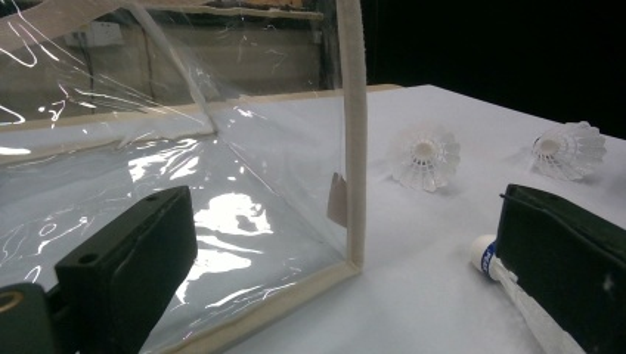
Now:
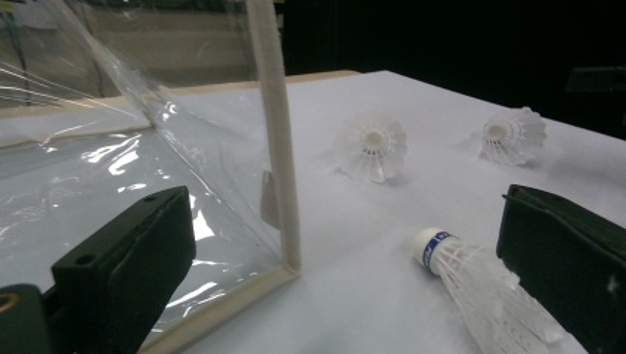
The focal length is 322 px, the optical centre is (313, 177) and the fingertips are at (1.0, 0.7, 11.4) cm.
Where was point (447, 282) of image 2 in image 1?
[508, 287]
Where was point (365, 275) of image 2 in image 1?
[423, 276]
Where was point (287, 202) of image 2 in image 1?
[357, 202]
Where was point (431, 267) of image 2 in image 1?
[490, 272]
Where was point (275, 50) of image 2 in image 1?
[360, 64]
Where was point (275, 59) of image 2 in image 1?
[359, 72]
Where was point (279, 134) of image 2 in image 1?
[357, 138]
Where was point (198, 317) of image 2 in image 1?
[268, 304]
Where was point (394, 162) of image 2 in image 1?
[446, 173]
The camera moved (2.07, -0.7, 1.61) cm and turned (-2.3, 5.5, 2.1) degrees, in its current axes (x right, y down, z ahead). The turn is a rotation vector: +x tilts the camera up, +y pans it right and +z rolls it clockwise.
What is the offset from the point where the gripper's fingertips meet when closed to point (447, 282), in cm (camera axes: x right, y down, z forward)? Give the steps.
Match in image 1: (508, 287)
Lens distortion: small, but the parallax is too slight for a reliable depth
Depth ≈ 18.3 cm
Right of the camera = (x - centre x) * depth / focal length = (447 - 313) * 18.3 / 322 = 7.6 cm
Down from the camera = (y - centre y) * depth / focal length = (282 - 177) * 18.3 / 322 = 6.0 cm
From the fingertips = (right, down, depth) - fingertips = (7.6, 6.0, 18.3) - (1.0, 0.7, 11.4) = (6.6, 5.3, 6.9) cm
Between the fingers? no
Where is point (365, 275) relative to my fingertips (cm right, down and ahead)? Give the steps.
Match in image 1: (423, 276)
Lens distortion: small
Corrected for the turn = (423, 276) rotated by (2.3, -5.5, -2.1) degrees = (392, 256)
Disparity in x = 392 - 365 = 27 px
Pixels from centre = 392 - 313 = 79 px
Depth = (focal length * move right - pixels from centre * move ahead) / disparity = (322 * 2.07 - 79 * 1.61) / 27 = (666.54 - 127.19) / 27 = 539.35 / 27 = 20.0 cm
Right of the camera = (x - centre x) * depth / focal length = (365 - 313) * 20.0 / 322 = 3.2 cm
Down from the camera = (y - centre y) * depth / focal length = (275 - 177) * 20.0 / 322 = 6.1 cm
From the fingertips = (right, down, depth) - fingertips = (3.2, 6.1, 20.0) - (1.0, 0.7, 11.4) = (2.2, 5.4, 8.6) cm
Between the fingers? no
